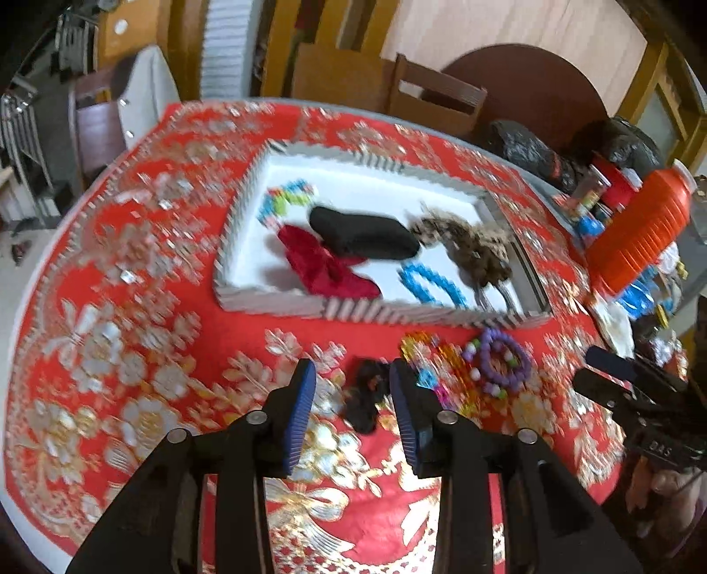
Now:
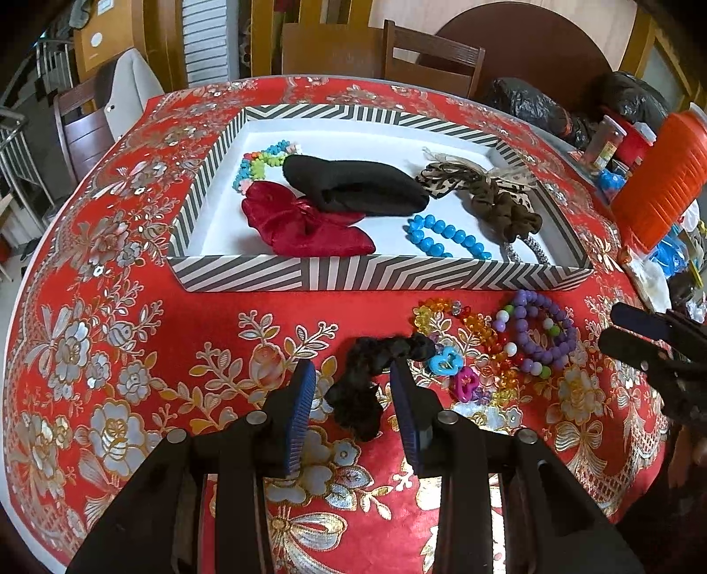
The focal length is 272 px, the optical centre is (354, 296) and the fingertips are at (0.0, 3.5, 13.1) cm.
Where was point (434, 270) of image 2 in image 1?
[422, 313]
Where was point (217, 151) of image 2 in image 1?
[248, 185]
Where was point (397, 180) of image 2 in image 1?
[397, 234]
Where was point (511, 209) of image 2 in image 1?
[488, 262]
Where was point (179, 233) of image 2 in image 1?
[224, 262]
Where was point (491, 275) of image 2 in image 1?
[465, 317]
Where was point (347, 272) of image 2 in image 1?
[357, 309]
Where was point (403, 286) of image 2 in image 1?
[396, 321]
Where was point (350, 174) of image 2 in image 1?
[363, 230]
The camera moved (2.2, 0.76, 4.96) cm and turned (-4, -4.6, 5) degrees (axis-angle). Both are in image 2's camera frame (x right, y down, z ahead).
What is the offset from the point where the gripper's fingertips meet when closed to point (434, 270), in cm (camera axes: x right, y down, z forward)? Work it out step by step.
In image 1: (422, 313)
Lens distortion: too large to triangulate
Estimated depth ~ 15.2 cm
Right of the camera = (x - centre x) * depth / focal length = (434 - 354) * 15.2 / 272 = 4.5 cm
Down from the camera = (y - centre y) * depth / focal length = (270 - 296) * 15.2 / 272 = -1.5 cm
Offset = (right, down, depth) - fingertips = (4.5, -1.5, 15.2) - (0.0, 3.5, 13.1) = (4.5, -5.0, 2.1) cm
Would closing now pinch that exact spot? no
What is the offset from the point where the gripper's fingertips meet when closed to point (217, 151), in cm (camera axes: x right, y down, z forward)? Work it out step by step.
In image 1: (248, 185)
Lens distortion: too large to triangulate
Estimated depth ~ 19.0 cm
Right of the camera ~ -11.9 cm
Down from the camera ~ -12.6 cm
Offset = (right, down, depth) - fingertips = (-11.9, -12.6, 19.0) - (0.0, 3.5, 13.1) = (-11.9, -16.1, 5.9) cm
Would closing now pinch that exact spot? no
